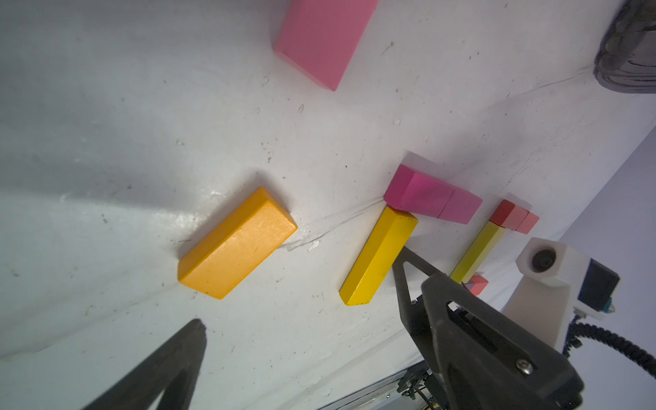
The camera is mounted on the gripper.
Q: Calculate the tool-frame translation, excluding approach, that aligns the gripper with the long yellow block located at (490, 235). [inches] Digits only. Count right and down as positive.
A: [+8.4, +3.1]
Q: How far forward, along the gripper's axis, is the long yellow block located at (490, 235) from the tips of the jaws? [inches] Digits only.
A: 7.1
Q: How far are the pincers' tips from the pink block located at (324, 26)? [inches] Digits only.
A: 4.6
